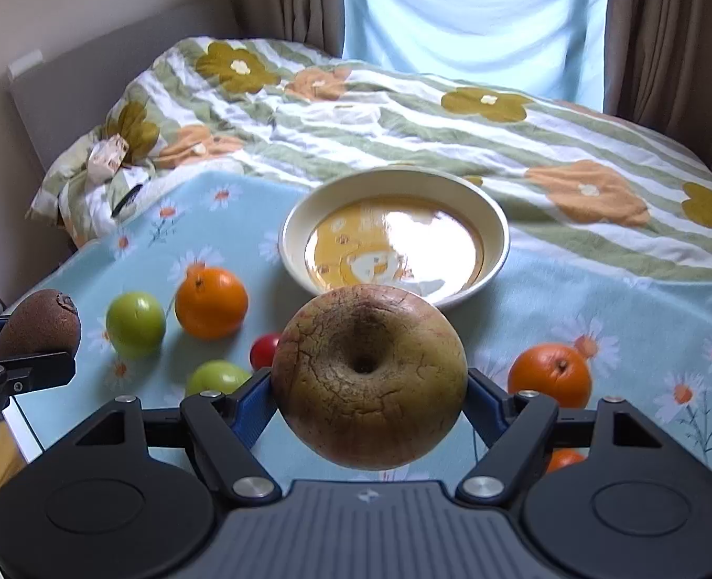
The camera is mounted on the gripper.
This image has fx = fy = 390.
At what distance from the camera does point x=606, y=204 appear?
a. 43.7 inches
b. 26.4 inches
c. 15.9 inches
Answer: b
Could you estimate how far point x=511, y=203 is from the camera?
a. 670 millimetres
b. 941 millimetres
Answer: a
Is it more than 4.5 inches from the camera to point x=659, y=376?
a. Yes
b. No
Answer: a
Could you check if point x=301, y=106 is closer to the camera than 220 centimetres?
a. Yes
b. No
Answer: a
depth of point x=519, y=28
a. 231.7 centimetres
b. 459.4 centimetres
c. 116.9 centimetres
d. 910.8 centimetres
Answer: c
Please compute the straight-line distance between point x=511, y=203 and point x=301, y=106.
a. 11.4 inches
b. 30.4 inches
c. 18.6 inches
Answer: b
